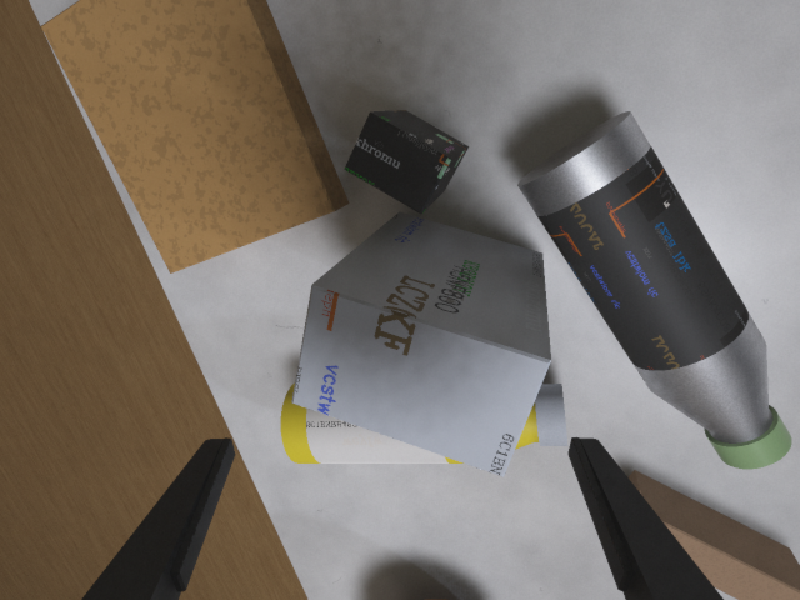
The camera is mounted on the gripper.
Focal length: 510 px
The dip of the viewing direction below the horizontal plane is 65 degrees.
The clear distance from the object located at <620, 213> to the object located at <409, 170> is 2.7 cm.
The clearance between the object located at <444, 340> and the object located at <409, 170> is 1.6 cm.
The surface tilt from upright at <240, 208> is 90 degrees.
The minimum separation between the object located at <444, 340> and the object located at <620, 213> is 0.9 cm.
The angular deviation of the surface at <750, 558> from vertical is 1 degree.
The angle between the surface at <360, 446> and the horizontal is 3 degrees.
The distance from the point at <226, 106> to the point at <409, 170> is 10.4 cm.
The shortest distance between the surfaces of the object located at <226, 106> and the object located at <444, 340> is 2.6 cm.
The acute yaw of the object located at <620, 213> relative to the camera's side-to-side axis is 53 degrees.
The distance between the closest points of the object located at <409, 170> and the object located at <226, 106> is 2.6 cm.
